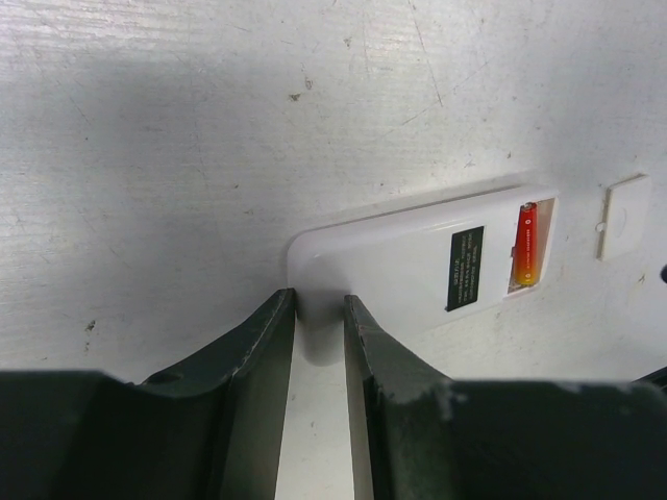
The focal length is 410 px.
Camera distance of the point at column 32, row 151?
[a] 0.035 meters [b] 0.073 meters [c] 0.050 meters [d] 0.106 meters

d

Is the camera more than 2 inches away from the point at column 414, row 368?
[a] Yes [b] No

a

